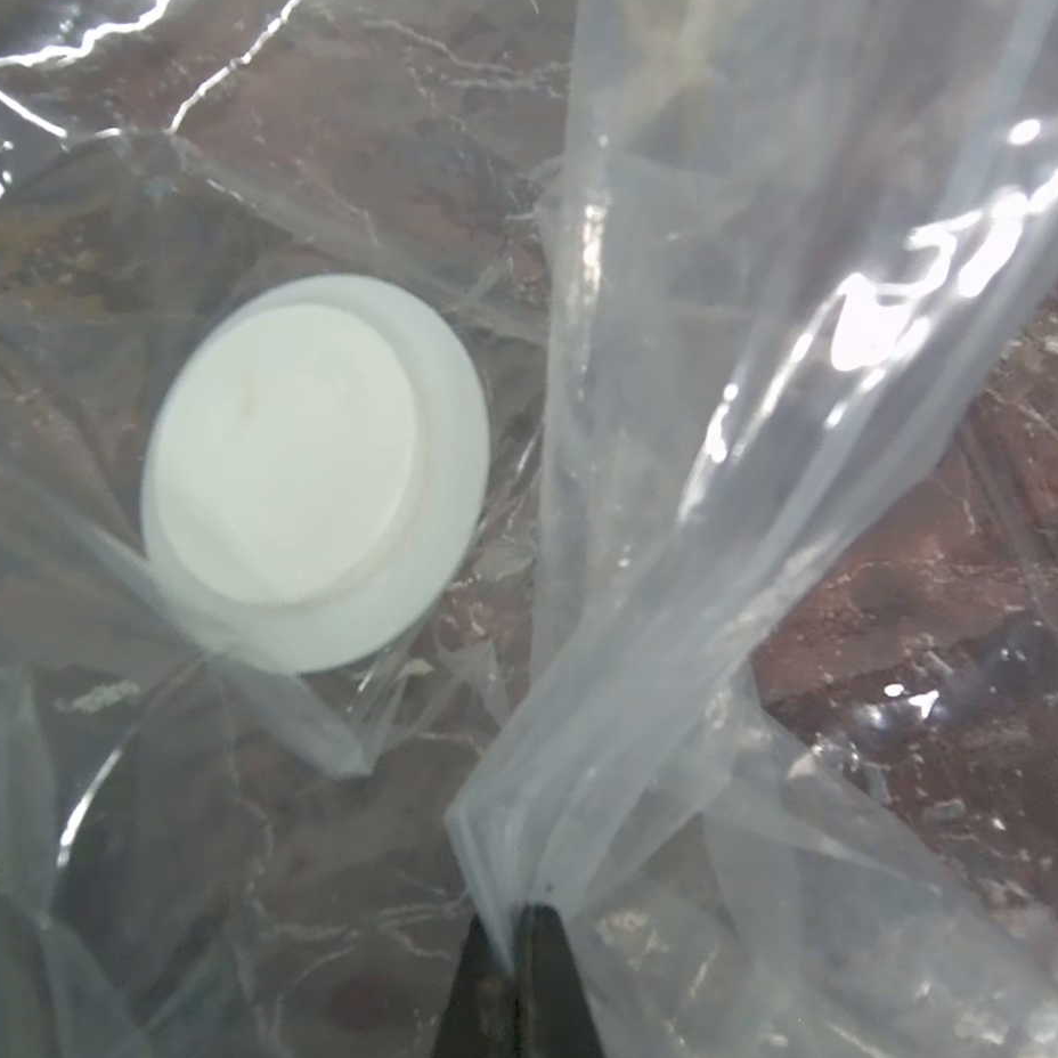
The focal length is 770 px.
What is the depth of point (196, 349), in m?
0.15
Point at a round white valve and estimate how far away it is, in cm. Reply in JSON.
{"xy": [327, 579], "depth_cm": 13.8}
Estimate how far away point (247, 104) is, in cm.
16.8
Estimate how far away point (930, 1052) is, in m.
0.12
